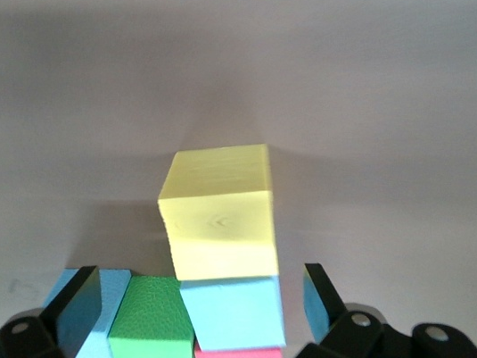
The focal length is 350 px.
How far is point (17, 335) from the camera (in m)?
0.099
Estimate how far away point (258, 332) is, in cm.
22.6
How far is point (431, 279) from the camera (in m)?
0.277
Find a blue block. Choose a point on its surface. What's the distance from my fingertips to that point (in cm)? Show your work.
Where the fingertips would meet: at (202, 270), depth ≈ 16.4 cm
Blue block: at (235, 313), depth ≈ 22.0 cm
Ahead = object depth − fingertip depth = 22.0 − 16.4 = 5.6 cm
Right of the fingertips ≈ 1.8 cm
Down from the fingertips ≈ 4.8 cm
Distance = √(ahead² + right² + down²) = √(5.6² + 1.8² + 4.8²) = 7.6 cm
